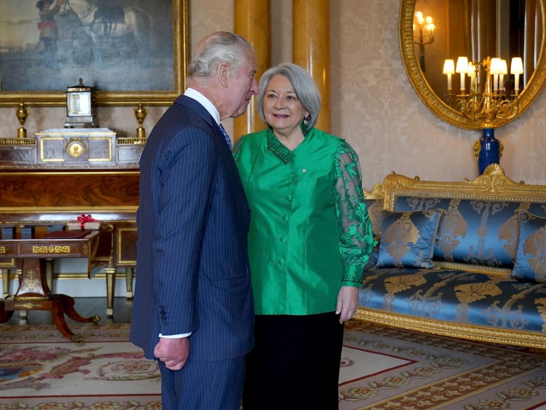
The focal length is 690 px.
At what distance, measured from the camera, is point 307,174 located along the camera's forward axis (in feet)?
7.14

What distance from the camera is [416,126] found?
6.00m

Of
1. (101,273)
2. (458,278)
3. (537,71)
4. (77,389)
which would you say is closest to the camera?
(77,389)

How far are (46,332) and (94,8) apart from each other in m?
2.84

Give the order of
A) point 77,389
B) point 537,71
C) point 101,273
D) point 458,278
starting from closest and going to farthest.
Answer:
point 77,389, point 458,278, point 537,71, point 101,273

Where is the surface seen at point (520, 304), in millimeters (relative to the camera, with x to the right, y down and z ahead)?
(1345, 538, 3762)

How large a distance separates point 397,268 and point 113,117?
296 cm

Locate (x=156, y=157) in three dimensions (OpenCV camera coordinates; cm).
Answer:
(-27, -11, 163)

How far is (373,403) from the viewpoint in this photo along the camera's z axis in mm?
3350

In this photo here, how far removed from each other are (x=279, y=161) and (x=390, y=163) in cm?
404

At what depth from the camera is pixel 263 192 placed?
7.13ft

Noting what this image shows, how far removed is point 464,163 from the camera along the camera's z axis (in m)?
5.87

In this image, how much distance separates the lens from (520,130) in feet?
18.0

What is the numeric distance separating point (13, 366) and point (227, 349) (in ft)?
9.20

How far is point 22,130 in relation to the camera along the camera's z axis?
579 cm

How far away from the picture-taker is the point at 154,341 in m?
1.65

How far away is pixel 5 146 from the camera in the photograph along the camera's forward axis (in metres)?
5.69

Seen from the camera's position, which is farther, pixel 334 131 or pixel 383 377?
pixel 334 131

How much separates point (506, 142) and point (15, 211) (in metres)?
4.16

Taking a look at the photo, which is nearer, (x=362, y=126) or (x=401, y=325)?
(x=401, y=325)

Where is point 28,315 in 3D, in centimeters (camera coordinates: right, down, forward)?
(-197, 89, 558)

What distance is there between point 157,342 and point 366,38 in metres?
4.90

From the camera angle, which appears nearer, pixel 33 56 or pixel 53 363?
pixel 53 363
